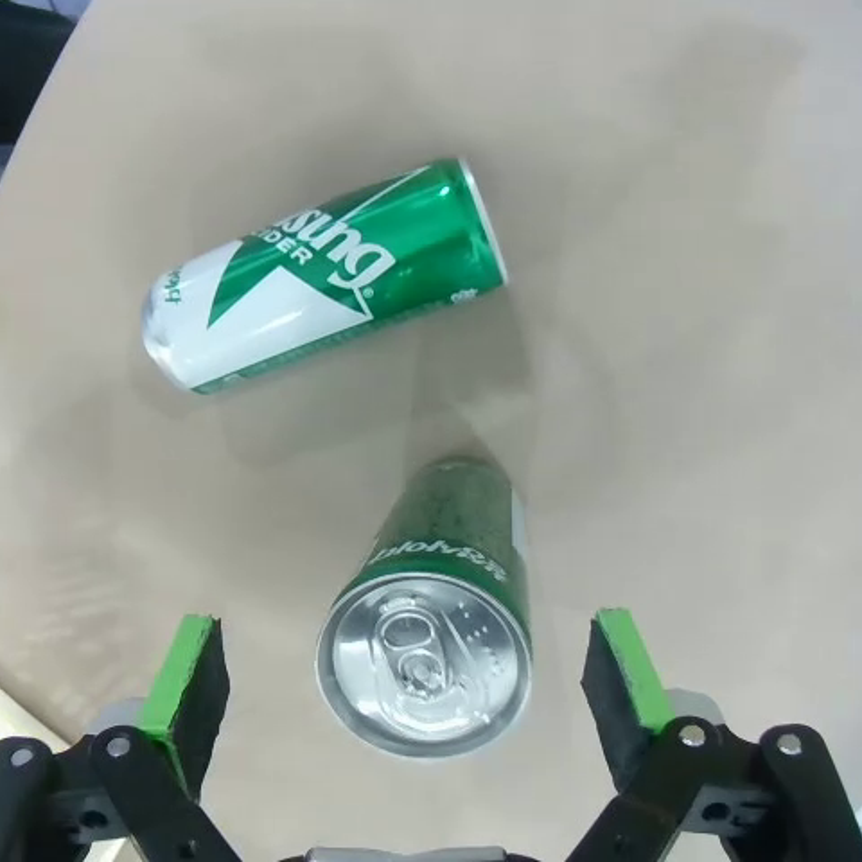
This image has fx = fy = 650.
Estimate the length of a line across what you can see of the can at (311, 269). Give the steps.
Real span ≈ 4.9 cm
Endpoints: (293, 216), (337, 341)
Span in the image = √((337 − 293)² + (341 − 216)²) = 133 px
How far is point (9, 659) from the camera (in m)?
0.351
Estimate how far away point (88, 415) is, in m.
0.304
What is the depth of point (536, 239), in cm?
24.5
